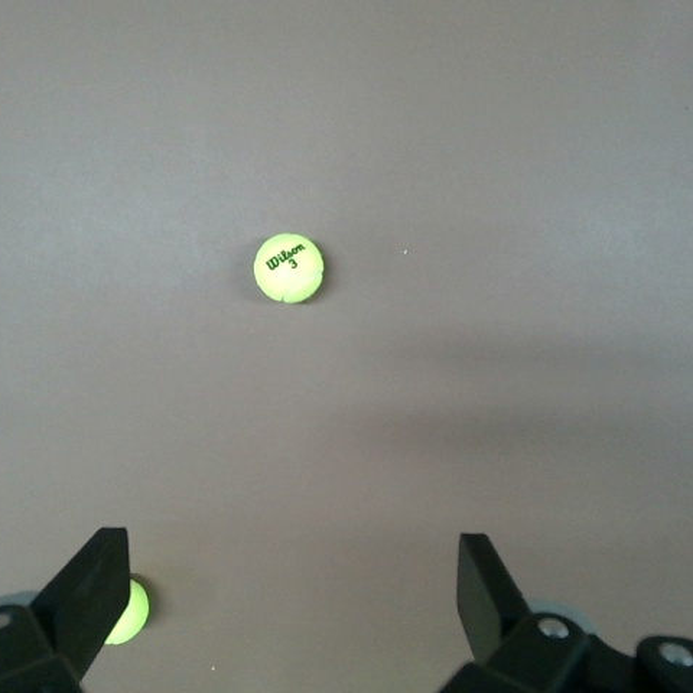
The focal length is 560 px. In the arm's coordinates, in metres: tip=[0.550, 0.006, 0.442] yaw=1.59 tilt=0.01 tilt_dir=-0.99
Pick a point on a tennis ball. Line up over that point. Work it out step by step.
Tennis ball: at (288, 263)
Going straight down, the gripper lands at: (323, 371)
Error right in the picture ≈ -0.031 m
Error up in the picture ≈ 0.114 m
Picture right, in the arm's axes = (cos(yaw), sin(yaw)) = (cos(1.59), sin(1.59)) = (-0.019, 1.000)
Picture up, in the arm's axes = (-sin(yaw), cos(yaw)) = (-1.000, -0.019)
Move = error right * picture right + error up * picture up = -0.031 * (-0.019, 1.000) + 0.114 * (-1.000, -0.019) = (-0.113, -0.033) m
Goal = tip + move = (0.550, 0.006) + (-0.113, -0.033) = (0.437, -0.027) m
Length of the move = sqrt((-0.113)^2 + (-0.033)^2) = 0.118 m
Lined up to begin with (within 0.02 m)? 0.118 >= 0.02, so no
